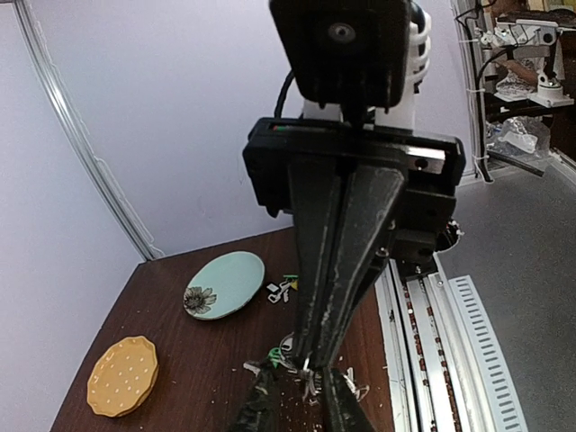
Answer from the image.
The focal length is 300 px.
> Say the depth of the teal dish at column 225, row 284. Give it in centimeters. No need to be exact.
About 64 centimeters from the camera.
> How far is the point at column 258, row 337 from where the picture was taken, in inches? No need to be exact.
About 20 inches from the camera.
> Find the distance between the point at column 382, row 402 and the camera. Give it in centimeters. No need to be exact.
The point at column 382, row 402 sits about 34 centimeters away.
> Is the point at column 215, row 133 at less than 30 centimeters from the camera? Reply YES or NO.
NO.
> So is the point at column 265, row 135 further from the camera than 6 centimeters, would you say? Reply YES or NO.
YES.
